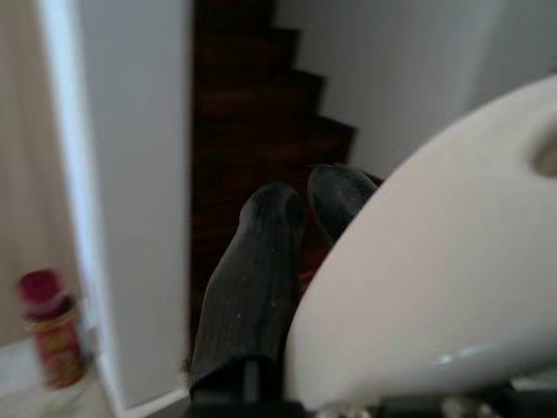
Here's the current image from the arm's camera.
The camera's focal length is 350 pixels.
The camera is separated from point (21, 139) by 0.814 meters.
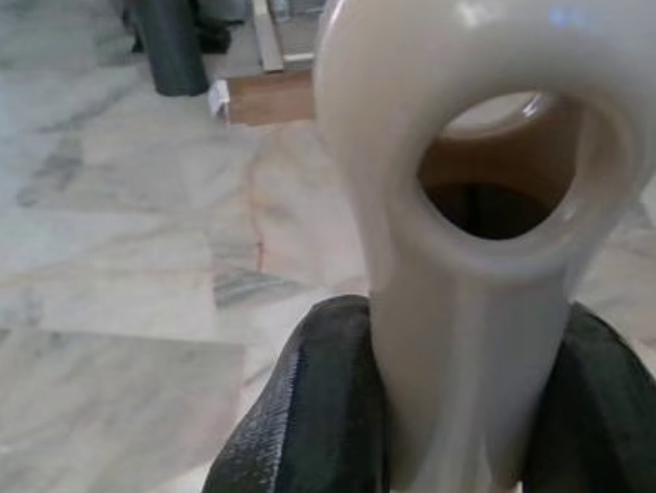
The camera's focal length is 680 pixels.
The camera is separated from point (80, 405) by 1.041 meters.
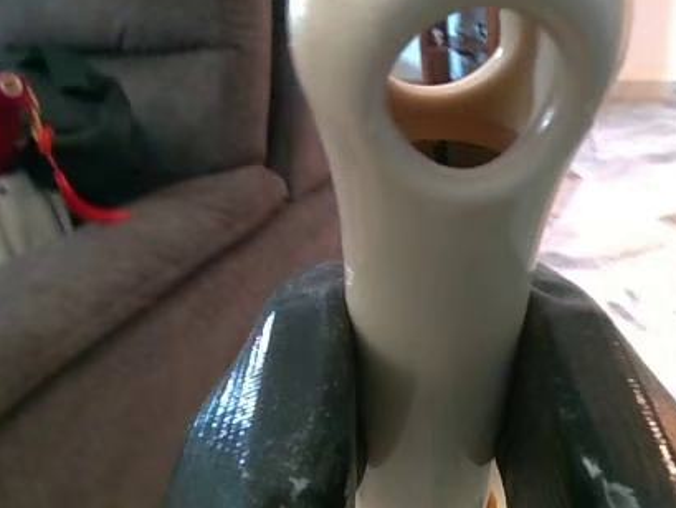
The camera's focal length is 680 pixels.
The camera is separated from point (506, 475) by 0.077 meters.
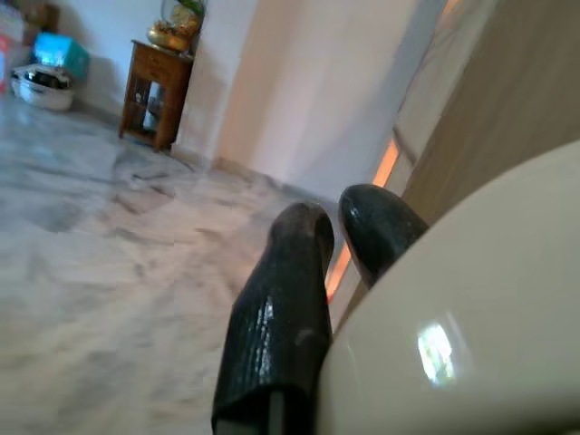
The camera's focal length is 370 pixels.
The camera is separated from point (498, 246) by 0.060 meters.
